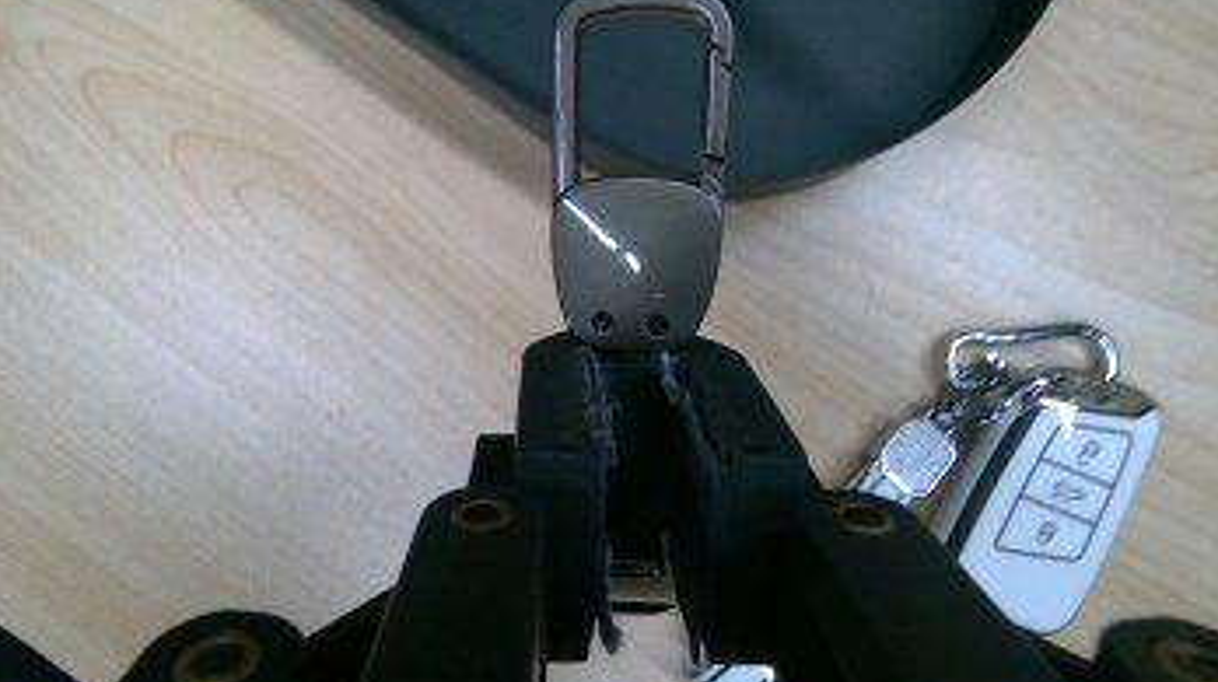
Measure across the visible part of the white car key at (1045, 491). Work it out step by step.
True size ≈ 3.9 cm
Edges: (970, 454), (1118, 527)
Size in pixels = sqrt((1118 - 970)^2 + (527 - 454)^2) = 165 px
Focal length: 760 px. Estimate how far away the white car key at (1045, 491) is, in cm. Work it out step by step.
Distance from the camera = focal length * true size / size in pixels = 760 * 3.9 / 165 = 18.0 cm
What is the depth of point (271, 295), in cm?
20.3
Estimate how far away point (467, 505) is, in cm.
7.5
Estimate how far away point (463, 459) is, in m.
0.204
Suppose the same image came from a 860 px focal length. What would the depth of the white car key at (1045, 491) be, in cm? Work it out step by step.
Distance from the camera = focal length * true size / size in pixels = 860 * 3.9 / 165 = 20.3 cm
